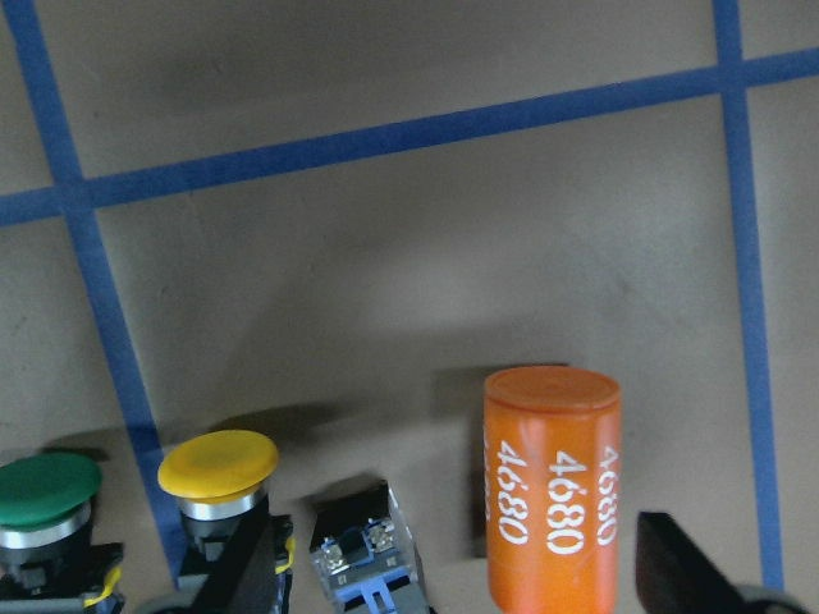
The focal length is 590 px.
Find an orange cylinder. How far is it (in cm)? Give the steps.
Location: (552, 479)
Edge pixels: (485, 489), (620, 489)
Span in the image = 620 - 485 = 135 px
True span ≈ 4.5 cm
Depth = focal length · true span / span in the image = 590 · 4.5 / 135 = 19.7 cm
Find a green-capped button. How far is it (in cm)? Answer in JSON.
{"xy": [45, 486], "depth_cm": 19.2}
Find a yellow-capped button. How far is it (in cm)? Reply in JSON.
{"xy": [219, 468], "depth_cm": 19.2}
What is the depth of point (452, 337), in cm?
22.1
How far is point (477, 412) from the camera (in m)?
0.23
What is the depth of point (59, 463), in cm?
20.3
